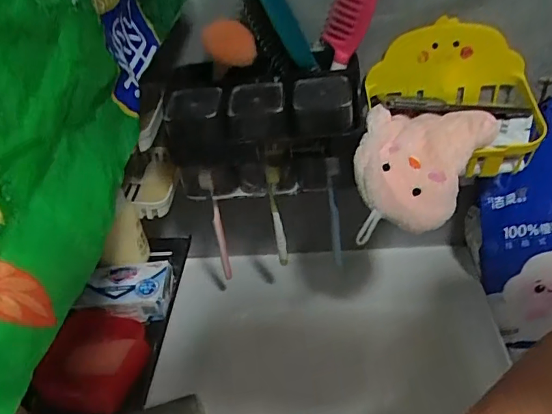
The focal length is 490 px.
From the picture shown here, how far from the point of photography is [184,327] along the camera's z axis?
2.299 feet

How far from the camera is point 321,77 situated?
1.889ft

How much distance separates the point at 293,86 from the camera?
0.570 meters

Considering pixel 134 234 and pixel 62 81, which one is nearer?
pixel 62 81

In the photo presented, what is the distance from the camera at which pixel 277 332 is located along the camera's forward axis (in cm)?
72.3

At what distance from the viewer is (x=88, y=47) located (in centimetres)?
27.9

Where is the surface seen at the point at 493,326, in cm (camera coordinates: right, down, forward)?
(31.9, 17.5, 72.2)

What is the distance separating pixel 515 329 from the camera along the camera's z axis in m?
0.739

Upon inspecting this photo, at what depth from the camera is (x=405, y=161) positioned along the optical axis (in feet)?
1.709

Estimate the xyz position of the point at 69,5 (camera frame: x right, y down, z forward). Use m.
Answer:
(-0.107, -0.104, 0.256)

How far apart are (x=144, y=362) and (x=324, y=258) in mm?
385

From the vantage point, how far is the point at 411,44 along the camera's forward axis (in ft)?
2.012

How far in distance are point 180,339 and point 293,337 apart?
0.537 feet

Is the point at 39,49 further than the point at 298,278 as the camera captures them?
No

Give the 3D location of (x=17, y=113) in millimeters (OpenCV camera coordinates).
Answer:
(-110, -40, 211)

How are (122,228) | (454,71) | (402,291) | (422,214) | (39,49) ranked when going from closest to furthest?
(39,49), (422,214), (122,228), (454,71), (402,291)

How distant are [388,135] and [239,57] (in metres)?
0.191

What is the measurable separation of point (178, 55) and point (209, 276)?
33.9 cm

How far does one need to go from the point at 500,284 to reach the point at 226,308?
39.9cm

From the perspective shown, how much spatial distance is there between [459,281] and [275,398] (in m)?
0.324

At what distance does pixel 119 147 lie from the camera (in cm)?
29.2

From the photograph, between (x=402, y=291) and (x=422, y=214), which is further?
(x=402, y=291)

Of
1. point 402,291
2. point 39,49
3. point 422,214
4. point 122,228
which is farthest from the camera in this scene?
point 402,291
